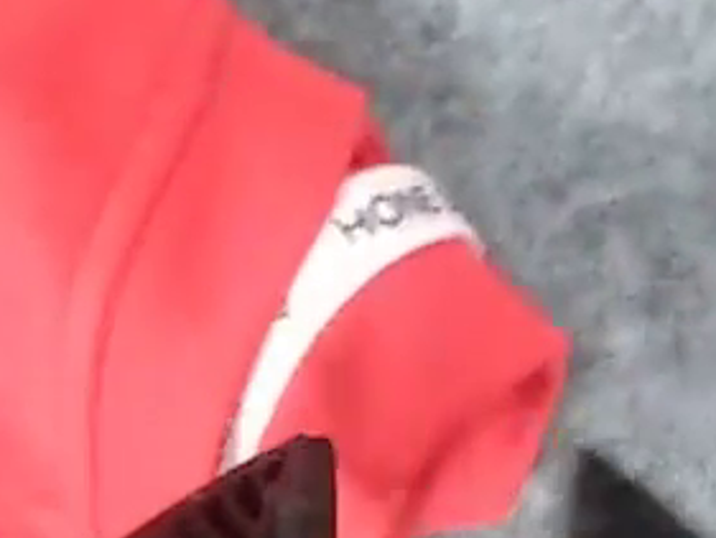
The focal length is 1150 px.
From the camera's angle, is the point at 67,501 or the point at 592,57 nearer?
the point at 592,57

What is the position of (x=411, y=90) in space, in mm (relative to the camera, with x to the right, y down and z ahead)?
(6, -21, 138)

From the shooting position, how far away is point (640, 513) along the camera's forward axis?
116mm

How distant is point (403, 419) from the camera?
14.7 cm

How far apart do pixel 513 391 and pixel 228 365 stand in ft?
0.120

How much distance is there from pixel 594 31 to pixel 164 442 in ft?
0.248

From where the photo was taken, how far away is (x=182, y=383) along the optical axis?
0.485 ft

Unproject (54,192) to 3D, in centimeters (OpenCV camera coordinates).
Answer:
(-3.6, -0.9, 14.0)

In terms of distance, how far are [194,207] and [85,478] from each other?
0.042 meters

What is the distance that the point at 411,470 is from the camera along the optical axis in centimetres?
14.9

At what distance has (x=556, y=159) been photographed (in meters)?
0.140

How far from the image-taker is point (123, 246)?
0.142m

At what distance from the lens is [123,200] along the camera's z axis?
0.462 feet

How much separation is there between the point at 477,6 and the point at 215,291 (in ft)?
0.154

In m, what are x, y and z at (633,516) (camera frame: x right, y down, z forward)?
(0.028, 0.025, 0.116)

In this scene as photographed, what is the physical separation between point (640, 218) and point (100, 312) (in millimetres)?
69

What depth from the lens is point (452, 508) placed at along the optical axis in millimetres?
156

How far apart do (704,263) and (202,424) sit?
0.068m

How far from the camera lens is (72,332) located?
0.481 ft
